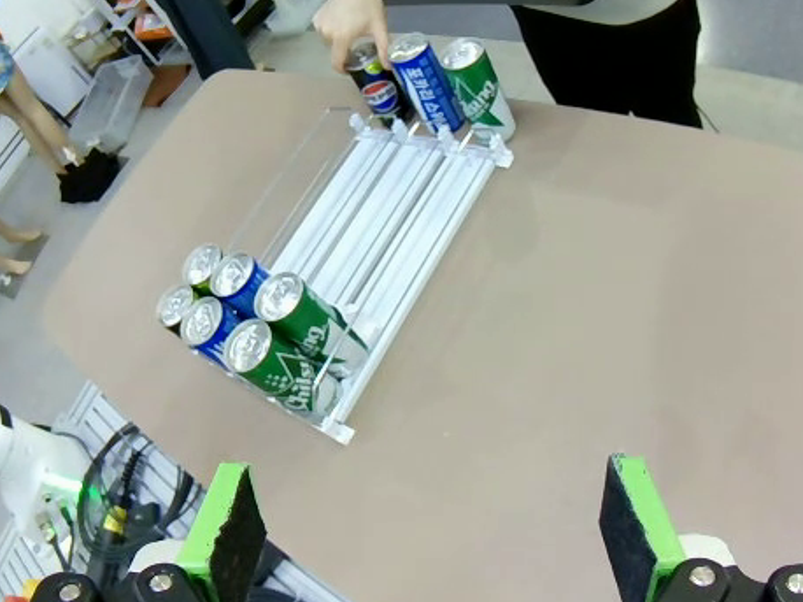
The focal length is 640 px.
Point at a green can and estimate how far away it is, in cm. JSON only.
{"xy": [469, 67], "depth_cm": 66.6}
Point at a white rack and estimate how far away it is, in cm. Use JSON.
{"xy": [376, 222], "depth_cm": 76.3}
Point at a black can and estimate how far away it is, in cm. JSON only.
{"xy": [383, 93], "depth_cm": 79.7}
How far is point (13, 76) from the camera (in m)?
2.32
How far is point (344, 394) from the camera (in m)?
0.65
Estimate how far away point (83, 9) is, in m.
3.55
